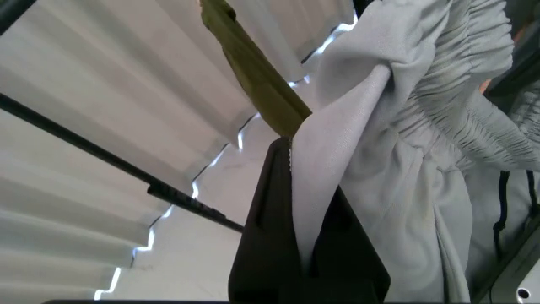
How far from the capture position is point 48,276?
4.417 ft

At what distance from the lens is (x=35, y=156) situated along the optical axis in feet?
3.57

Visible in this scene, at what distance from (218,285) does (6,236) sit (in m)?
0.93

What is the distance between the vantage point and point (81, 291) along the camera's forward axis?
1.50 m

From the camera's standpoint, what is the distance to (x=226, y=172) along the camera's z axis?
159.8 centimetres

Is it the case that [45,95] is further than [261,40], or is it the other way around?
[261,40]

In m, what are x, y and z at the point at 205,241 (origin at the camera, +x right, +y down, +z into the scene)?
(-0.331, 0.461, 1.435)

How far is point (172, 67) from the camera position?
1.24 metres

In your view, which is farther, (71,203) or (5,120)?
(71,203)

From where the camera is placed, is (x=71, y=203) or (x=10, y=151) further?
(x=71, y=203)

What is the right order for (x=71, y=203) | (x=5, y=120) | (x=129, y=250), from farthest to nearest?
(x=129, y=250), (x=71, y=203), (x=5, y=120)

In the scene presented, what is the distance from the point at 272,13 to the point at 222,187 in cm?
97.1

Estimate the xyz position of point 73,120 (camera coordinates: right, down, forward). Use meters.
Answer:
(-0.804, -0.143, 1.111)

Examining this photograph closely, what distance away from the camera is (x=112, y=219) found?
1459 millimetres

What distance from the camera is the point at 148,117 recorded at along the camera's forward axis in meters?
1.31

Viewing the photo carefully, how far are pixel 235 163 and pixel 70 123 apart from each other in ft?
2.68

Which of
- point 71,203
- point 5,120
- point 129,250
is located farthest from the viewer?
point 129,250

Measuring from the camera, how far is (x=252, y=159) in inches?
61.23

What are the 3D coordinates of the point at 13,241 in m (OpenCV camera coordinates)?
(-1.102, 0.377, 1.164)

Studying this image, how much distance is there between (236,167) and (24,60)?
101.6 cm

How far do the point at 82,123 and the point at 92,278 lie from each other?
930mm

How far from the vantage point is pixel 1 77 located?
0.92 m

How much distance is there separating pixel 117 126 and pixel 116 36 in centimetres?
40.5
